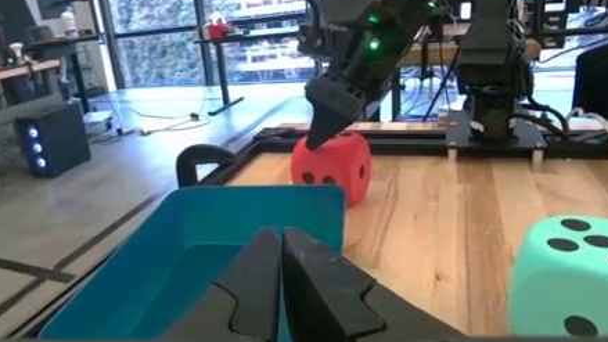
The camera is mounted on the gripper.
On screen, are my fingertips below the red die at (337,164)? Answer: yes
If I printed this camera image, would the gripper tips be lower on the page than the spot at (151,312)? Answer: no
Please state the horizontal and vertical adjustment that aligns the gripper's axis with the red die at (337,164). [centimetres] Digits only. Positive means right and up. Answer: [+10.1, -12.5]
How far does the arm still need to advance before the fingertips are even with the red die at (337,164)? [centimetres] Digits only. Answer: 40.9
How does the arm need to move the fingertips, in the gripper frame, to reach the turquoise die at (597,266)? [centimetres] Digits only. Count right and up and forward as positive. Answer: [+19.8, -8.9, +13.0]
